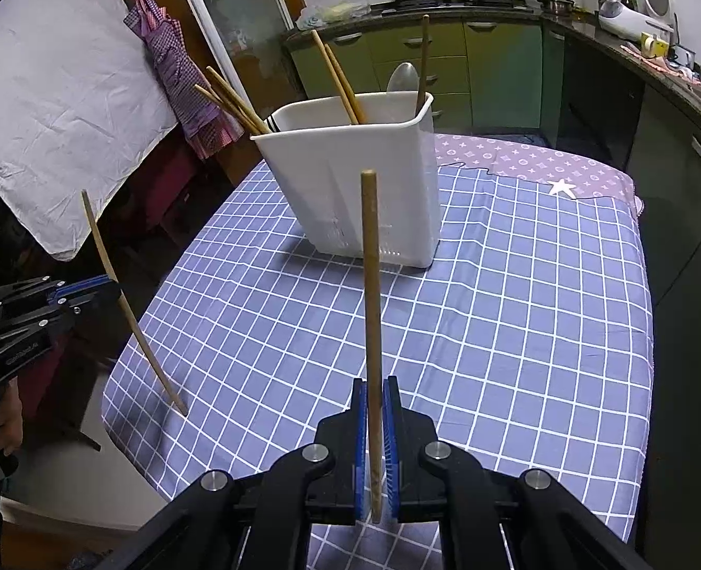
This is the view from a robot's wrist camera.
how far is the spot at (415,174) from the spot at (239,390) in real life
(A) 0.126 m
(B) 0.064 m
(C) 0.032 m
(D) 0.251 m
D
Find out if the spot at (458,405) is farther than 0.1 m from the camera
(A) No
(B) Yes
B
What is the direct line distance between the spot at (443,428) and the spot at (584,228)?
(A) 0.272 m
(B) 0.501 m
A
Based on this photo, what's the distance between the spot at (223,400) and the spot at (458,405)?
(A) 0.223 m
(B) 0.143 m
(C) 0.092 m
A
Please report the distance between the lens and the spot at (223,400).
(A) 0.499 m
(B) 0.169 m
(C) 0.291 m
C
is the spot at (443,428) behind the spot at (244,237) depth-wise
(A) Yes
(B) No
B
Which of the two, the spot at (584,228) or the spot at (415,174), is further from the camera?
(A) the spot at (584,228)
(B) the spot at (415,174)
A
